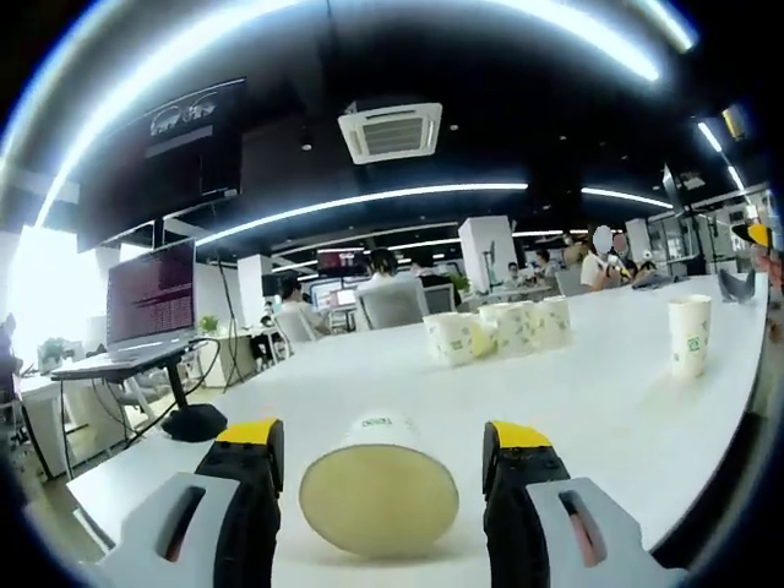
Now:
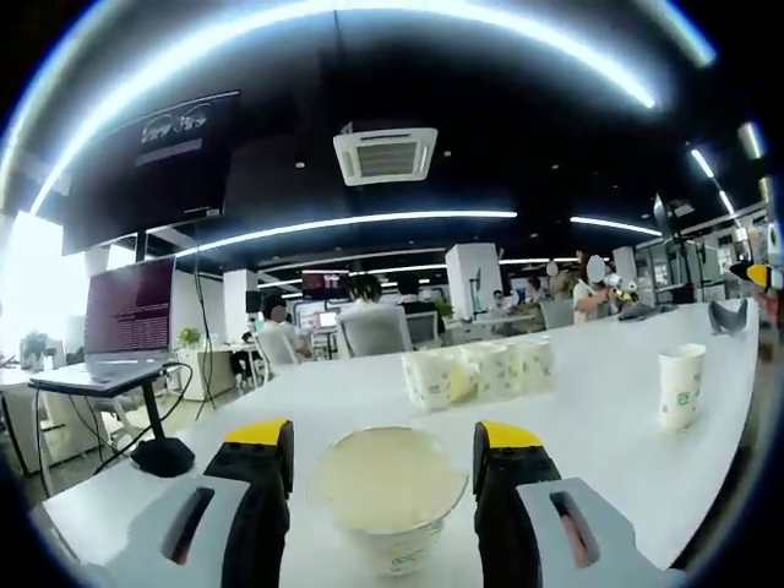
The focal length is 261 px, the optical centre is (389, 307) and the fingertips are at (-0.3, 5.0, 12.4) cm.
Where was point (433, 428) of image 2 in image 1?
[456, 383]
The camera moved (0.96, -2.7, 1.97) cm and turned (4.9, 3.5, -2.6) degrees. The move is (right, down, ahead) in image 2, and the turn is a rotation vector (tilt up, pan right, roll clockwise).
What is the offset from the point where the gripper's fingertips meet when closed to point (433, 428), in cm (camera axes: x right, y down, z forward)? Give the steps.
Match in image 1: (456, 383)
Lens distortion: too large to triangulate
Estimated depth ≈ 32.8 cm
Right of the camera ≈ 6.0 cm
Down from the camera ≈ 16.7 cm
From the fingertips = (right, down, depth) - fingertips = (6.0, 16.7, 32.8) - (-0.3, 5.0, 12.4) = (6.3, 11.7, 20.4) cm
Would the fingertips close on that exact spot? no
